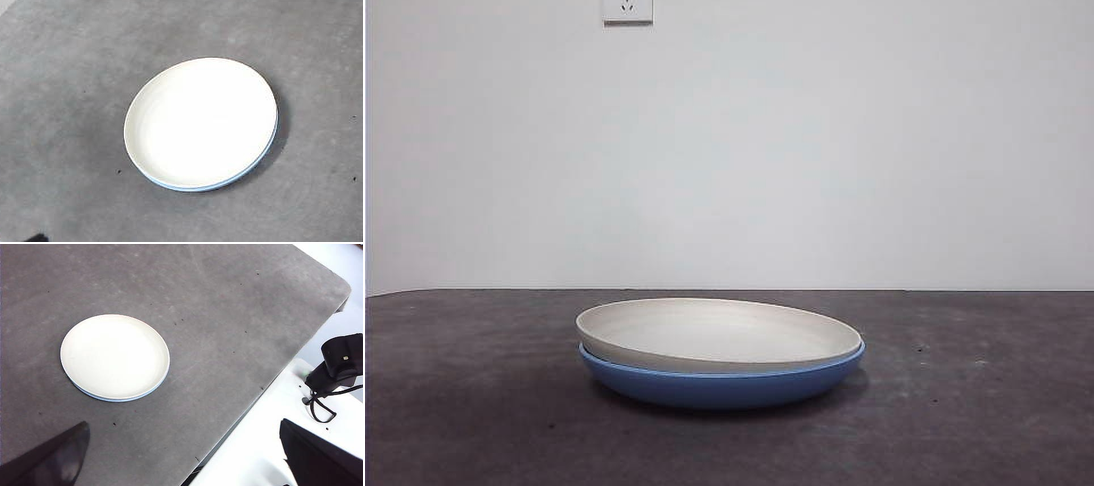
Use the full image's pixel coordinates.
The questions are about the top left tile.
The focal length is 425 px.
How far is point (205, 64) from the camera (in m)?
0.60
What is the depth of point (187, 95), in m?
0.60
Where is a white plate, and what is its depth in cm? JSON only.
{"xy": [199, 121], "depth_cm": 57.2}
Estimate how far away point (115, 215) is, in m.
0.54
